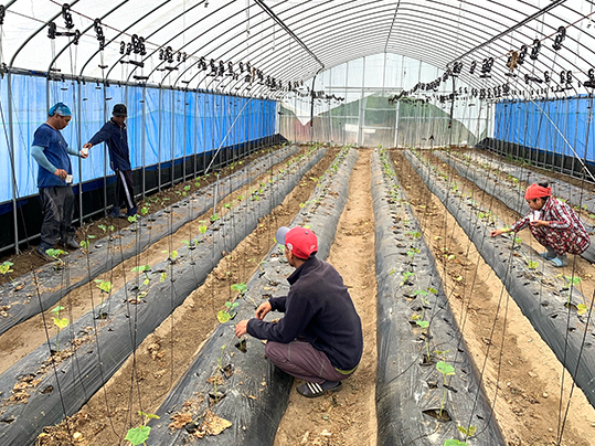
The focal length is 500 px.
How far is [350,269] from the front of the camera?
709 centimetres

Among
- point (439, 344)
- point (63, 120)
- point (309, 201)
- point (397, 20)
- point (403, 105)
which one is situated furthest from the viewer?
point (403, 105)

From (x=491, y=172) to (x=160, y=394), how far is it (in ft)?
46.4

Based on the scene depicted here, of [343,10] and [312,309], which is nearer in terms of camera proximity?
[312,309]

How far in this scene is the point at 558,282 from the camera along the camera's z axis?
5.83m

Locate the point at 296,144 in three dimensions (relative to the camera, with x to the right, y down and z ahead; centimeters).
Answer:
(-6, -410, 2595)

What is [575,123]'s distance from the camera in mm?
15783

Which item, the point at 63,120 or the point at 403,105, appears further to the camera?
the point at 403,105

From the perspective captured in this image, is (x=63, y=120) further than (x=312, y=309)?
Yes

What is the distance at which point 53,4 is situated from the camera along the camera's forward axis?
23.0 ft

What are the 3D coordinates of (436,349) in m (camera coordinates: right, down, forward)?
(1.13, 1.02, 4.06)

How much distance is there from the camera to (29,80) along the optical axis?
708cm

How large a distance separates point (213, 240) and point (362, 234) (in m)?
3.00

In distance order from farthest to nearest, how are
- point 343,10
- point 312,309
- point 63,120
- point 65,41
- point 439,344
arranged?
point 343,10 → point 65,41 → point 63,120 → point 439,344 → point 312,309

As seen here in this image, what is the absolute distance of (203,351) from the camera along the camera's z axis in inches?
156

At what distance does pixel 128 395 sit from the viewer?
13.0 feet

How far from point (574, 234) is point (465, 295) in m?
1.70

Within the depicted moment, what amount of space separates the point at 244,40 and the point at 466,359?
11.2m

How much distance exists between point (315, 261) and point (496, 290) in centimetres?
377

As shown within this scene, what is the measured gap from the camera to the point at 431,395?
11.1 ft

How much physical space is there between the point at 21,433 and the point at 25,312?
2134 millimetres

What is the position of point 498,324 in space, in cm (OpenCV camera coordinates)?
(221, 111, 551)

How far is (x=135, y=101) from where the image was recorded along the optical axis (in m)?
10.7
